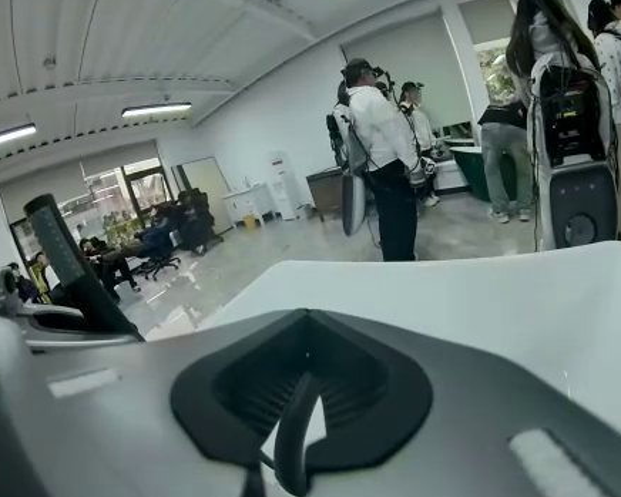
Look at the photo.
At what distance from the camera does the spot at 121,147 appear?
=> Looks like 3344 millimeters.
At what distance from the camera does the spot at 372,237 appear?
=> Looks like 2300 millimeters.
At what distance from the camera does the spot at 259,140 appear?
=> Looks like 3657 millimeters.
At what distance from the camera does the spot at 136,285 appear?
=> Looks like 2902 millimeters.
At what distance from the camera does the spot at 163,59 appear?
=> Looks like 1728 millimeters.
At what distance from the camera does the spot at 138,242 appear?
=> Looks like 3012 millimeters.
